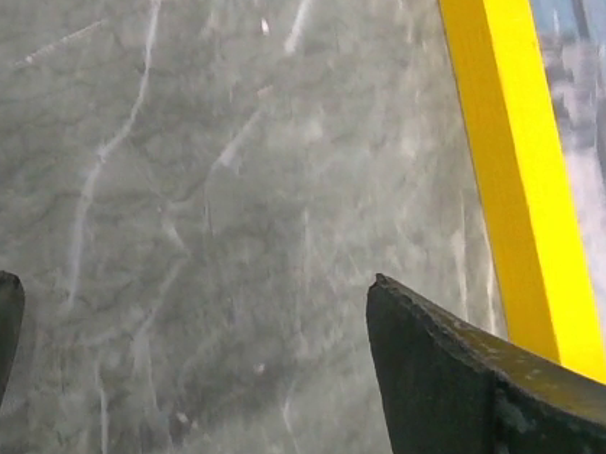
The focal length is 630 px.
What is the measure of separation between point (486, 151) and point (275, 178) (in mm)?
78

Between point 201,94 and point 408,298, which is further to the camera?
point 201,94

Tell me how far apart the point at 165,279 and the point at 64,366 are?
0.036m

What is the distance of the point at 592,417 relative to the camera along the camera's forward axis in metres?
0.074

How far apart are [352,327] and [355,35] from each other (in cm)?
9.6

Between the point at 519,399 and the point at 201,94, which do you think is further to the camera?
the point at 201,94

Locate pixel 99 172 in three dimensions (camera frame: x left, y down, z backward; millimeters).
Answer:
(57, -15, -167)

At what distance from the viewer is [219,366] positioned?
0.178 meters

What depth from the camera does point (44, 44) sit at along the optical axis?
16.3 centimetres

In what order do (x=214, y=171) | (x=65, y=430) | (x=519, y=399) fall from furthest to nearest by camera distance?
1. (x=214, y=171)
2. (x=65, y=430)
3. (x=519, y=399)

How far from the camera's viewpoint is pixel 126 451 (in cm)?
16.4

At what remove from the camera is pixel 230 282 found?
182 mm

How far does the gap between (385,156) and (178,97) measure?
7.2 cm

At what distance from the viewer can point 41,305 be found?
0.157 metres

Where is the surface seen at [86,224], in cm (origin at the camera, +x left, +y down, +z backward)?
(5.9, -0.1, -16.4)

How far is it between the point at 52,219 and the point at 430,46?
143 mm

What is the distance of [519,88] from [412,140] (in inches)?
1.51

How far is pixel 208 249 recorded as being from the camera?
0.591 feet

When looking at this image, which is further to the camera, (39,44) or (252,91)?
(252,91)

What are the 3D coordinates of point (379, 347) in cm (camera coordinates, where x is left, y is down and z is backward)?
(-1.6, 2.7, -14.2)

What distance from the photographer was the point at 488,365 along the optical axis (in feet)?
0.312

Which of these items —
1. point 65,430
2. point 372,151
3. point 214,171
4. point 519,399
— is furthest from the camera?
point 372,151

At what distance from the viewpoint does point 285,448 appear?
0.610 ft
